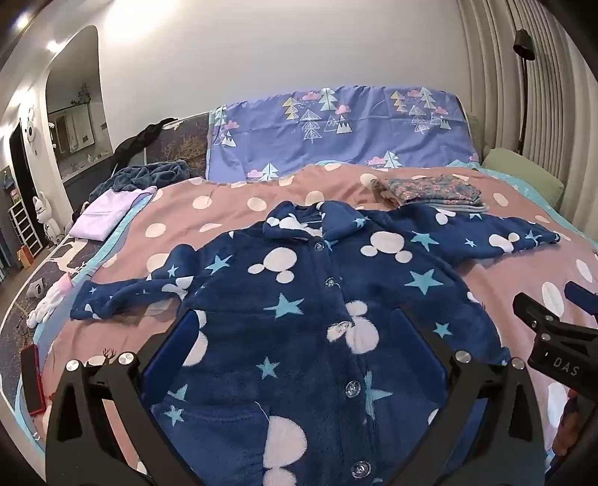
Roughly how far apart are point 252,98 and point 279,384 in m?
1.375

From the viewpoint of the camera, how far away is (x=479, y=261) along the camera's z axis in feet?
1.013

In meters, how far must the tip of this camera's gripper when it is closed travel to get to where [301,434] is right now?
0.155

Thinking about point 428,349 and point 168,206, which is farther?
point 168,206

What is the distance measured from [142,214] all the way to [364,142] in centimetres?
104.4

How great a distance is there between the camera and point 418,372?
7.4 cm

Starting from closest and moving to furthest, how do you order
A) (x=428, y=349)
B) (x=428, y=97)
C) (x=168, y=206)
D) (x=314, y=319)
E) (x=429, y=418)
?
(x=428, y=349)
(x=429, y=418)
(x=314, y=319)
(x=168, y=206)
(x=428, y=97)

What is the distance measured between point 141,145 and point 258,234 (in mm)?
1241

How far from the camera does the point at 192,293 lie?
339 millimetres

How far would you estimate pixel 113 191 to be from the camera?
79.9 cm

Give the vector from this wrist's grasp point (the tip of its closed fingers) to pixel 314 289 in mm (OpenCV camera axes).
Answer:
(26, 33, 205)

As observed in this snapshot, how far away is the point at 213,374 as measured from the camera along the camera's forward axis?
0.769ft

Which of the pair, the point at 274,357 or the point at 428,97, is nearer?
the point at 274,357

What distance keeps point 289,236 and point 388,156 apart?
87.3 cm

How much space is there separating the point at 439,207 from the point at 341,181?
0.400m

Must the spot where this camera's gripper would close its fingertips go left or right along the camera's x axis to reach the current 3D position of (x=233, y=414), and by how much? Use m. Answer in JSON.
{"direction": "left", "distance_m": 0.068}

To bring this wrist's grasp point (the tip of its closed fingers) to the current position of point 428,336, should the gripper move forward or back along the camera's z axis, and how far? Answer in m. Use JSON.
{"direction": "back", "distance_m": 0.053}

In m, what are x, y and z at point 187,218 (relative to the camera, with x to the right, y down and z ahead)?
(-0.357, -0.081, 0.684)

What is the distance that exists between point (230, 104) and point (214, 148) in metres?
0.326

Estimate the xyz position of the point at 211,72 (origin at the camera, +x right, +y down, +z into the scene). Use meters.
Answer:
(-0.525, -1.042, 1.046)

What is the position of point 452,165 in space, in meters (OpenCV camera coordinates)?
(0.772, -0.388, 0.906)

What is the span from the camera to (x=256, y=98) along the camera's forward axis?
107.1 cm

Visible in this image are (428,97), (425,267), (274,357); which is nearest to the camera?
(274,357)

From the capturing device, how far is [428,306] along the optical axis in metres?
0.269

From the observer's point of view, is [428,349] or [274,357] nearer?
[428,349]

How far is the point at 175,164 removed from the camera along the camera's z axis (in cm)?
105.9

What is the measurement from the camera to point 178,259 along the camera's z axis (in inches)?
16.09
